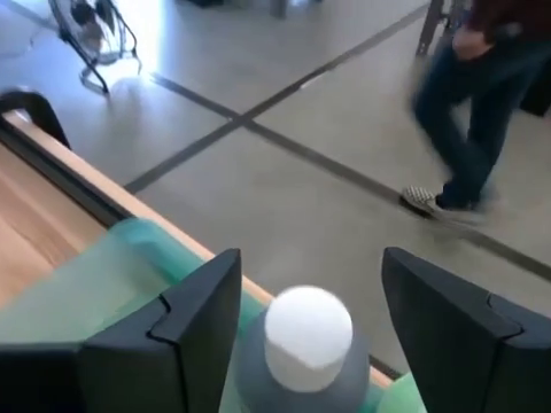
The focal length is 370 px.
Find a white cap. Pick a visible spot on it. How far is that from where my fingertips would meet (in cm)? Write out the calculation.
Where the fingertips would meet: pixel (319, 266), depth ≈ 10.9 cm
White cap: pixel (308, 326), depth ≈ 11.1 cm
Forward = object depth − fingertip depth = 11.1 − 10.9 = 0.2 cm
Right of the fingertips ≈ -0.3 cm
Down from the fingertips ≈ 1.8 cm
Distance = √(forward² + right² + down²) = √(0.2² + (-0.3)² + 1.8²) = 1.8 cm
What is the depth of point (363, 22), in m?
2.932
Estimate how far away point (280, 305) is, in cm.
11.6
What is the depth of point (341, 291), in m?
1.258
